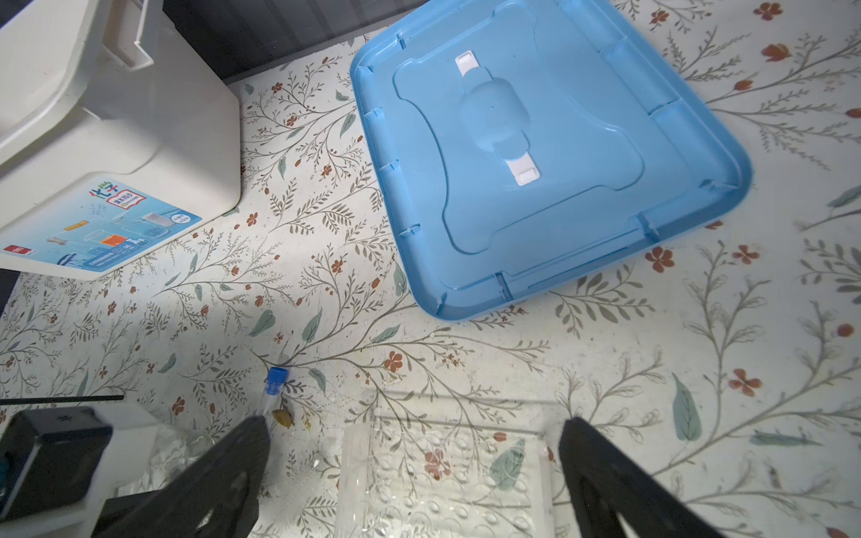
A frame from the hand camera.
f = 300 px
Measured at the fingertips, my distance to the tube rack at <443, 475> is 5.9 inches.
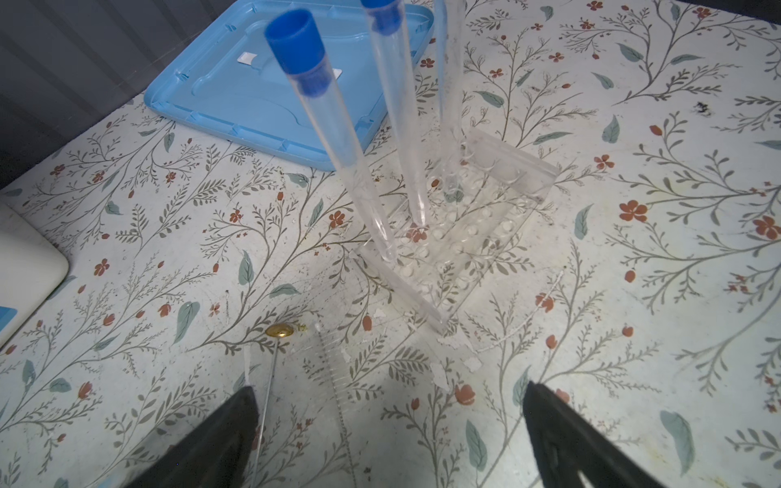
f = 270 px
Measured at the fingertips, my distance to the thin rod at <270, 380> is 5.5 inches.
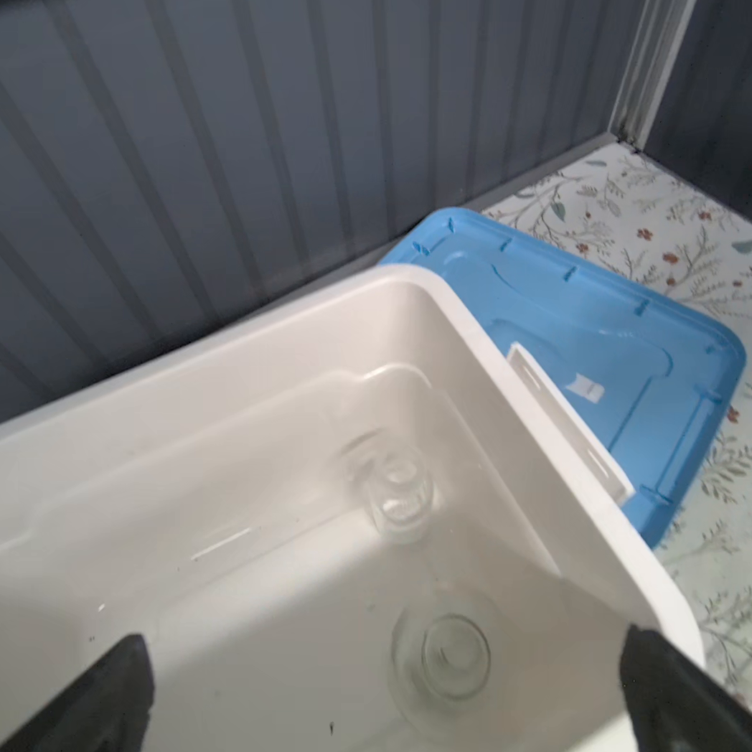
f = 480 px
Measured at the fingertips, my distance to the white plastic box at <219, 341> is 7.9 inches.
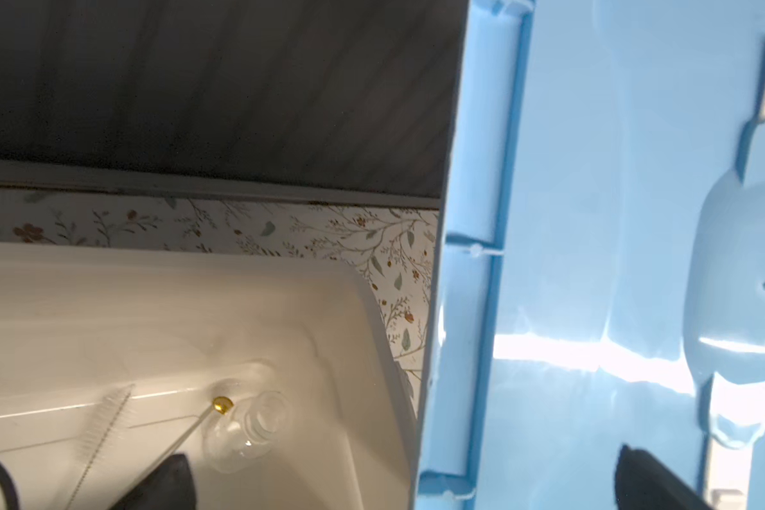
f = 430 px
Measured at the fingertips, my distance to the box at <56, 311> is 9.2 inches.
